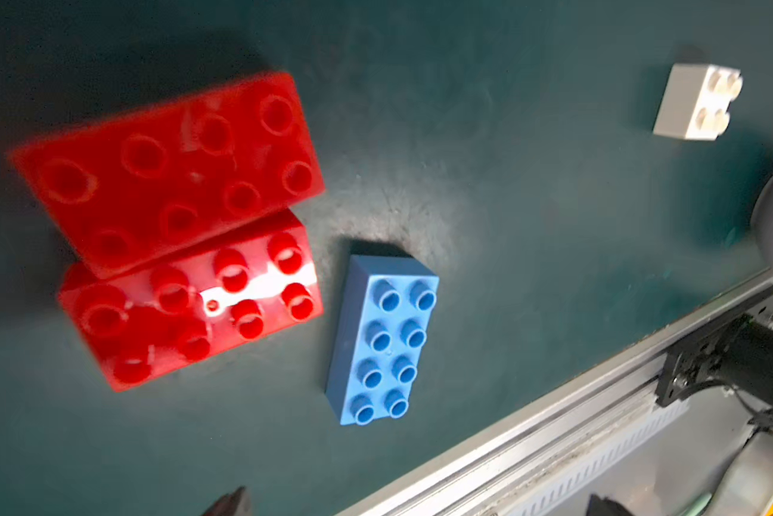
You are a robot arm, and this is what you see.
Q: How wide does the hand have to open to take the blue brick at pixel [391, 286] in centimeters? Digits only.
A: 3
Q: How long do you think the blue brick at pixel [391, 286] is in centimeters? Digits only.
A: 7
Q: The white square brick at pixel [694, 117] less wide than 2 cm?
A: No.
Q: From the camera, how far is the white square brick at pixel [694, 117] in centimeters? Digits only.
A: 20
